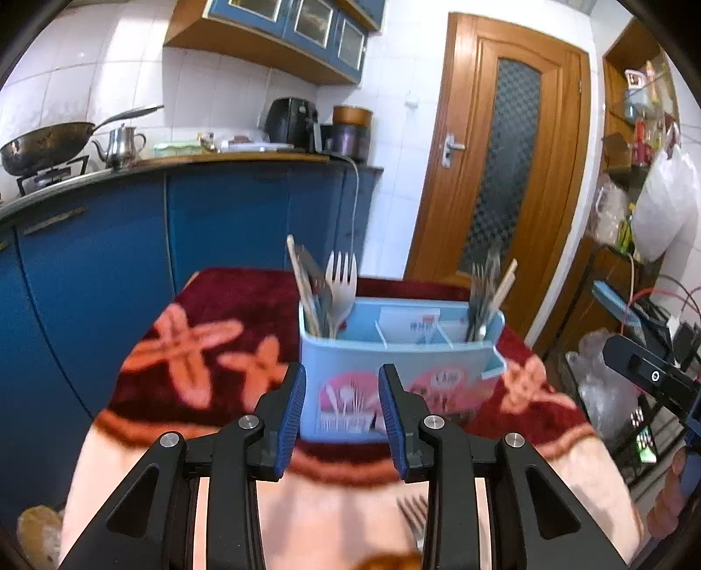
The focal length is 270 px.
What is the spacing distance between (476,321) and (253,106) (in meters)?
1.409

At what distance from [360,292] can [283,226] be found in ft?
1.927

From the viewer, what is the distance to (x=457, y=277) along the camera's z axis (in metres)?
1.426

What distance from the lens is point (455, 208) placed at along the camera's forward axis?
1266mm

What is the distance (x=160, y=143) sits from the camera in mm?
745

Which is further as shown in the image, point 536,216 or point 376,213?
point 376,213

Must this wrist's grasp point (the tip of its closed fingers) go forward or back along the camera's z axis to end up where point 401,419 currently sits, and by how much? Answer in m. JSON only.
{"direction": "back", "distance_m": 0.050}

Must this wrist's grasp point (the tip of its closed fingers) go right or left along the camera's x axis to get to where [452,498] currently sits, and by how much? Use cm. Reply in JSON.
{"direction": "right", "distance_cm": 2.6}

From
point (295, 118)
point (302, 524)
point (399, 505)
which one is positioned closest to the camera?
point (302, 524)

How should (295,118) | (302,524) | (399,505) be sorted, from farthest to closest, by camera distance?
(295,118) → (399,505) → (302,524)

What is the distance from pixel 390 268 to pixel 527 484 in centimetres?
166.8

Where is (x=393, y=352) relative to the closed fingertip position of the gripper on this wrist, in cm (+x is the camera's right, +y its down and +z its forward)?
(3.2, -0.1, 4.0)

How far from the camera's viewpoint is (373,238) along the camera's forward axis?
1.645 meters

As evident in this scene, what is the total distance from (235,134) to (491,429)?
1418 millimetres

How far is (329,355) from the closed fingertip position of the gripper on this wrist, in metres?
0.040

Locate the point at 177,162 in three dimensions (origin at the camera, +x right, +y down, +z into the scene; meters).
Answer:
(-0.370, -0.305, 0.456)

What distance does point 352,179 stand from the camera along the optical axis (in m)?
1.230

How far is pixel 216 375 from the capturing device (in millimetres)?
251

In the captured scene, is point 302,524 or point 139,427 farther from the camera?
point 139,427

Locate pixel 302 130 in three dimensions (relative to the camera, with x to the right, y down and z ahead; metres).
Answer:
(-0.185, -0.749, 1.021)

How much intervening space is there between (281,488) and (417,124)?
1.604 metres

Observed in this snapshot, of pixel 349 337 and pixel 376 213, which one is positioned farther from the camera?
pixel 376 213

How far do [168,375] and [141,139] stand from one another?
94.5 cm

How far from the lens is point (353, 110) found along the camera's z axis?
116.3 cm

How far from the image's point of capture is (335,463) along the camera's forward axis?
193 millimetres

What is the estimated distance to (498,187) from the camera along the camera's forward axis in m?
1.139

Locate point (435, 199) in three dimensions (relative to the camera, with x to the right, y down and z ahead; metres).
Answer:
(0.470, -0.521, 1.283)
